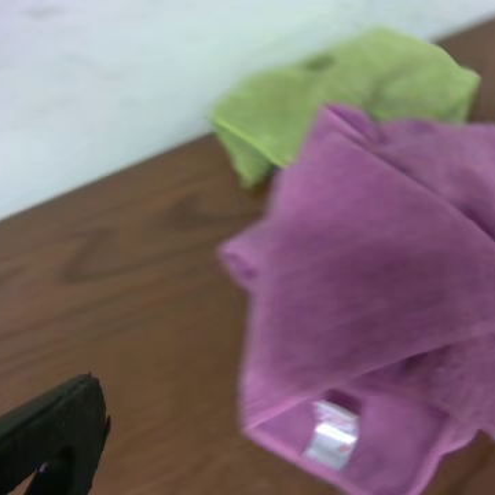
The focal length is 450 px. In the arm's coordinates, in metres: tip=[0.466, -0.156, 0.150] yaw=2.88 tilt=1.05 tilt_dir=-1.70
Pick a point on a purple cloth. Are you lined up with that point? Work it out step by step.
Purple cloth: at (395, 261)
Going straight down, the gripper lands at: (382, 492)
Error right in the image ≈ 0.019 m
Error up in the image ≈ 0.090 m
Image right, in the arm's axes = (cos(yaw), sin(yaw)) = (cos(2.88), sin(2.88)) = (-0.966, 0.259)
Image up, in the arm's axes = (-sin(yaw), cos(yaw)) = (-0.259, -0.966)
Move = error right * image right + error up * image up = 0.019 * (-0.966, 0.259) + 0.090 * (-0.259, -0.966) = (-0.042, -0.082) m
Goal = tip + move = (0.466, -0.156) + (-0.042, -0.082) = (0.424, -0.238) m
Distance to move = sqrt((-0.042)^2 + (-0.082)^2) = 0.092 m
Lined up (within 0.02 m)? 0.092 >= 0.02, so no
